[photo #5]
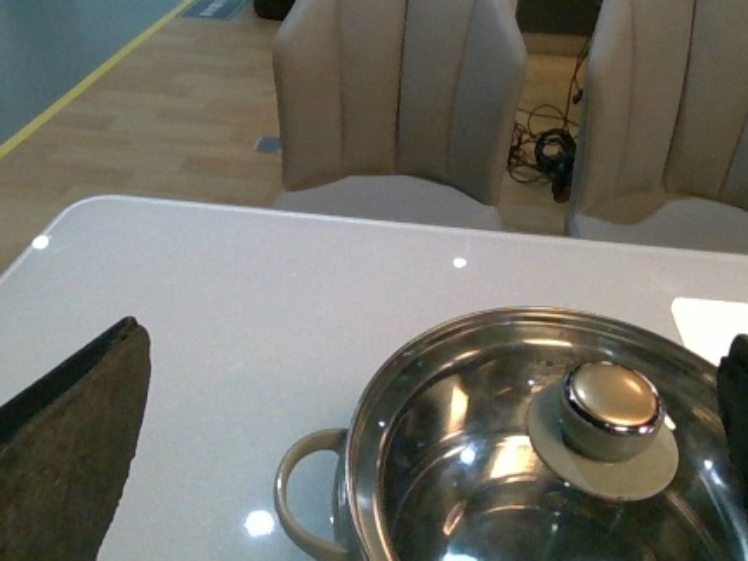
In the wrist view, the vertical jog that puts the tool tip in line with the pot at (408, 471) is 266mm down.
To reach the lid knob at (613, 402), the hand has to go right.
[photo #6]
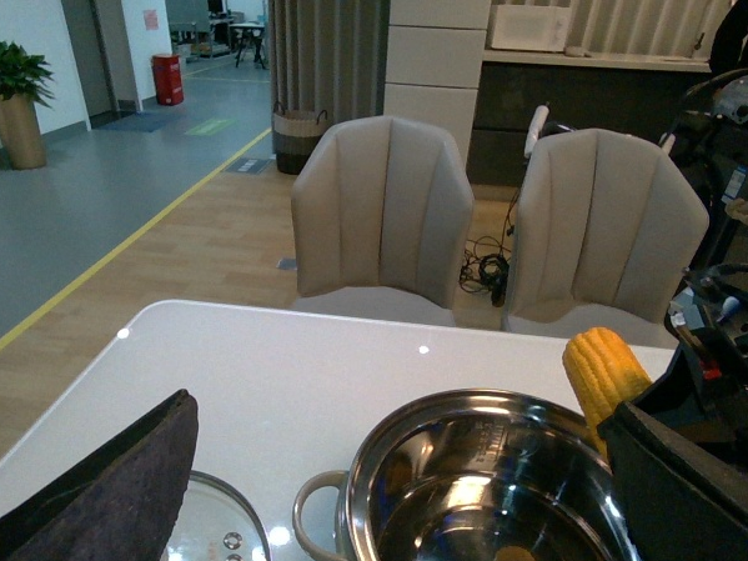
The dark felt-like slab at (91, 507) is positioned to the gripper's left.
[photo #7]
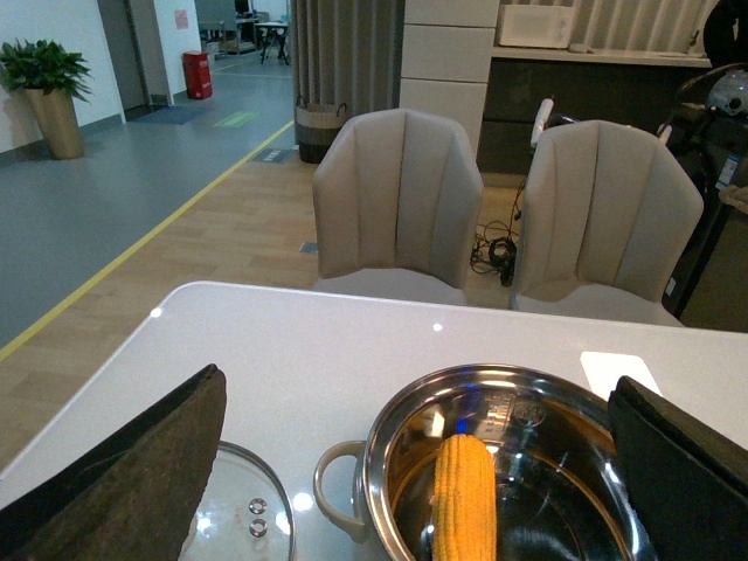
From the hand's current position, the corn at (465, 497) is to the right.
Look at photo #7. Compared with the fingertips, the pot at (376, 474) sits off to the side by 6mm left.
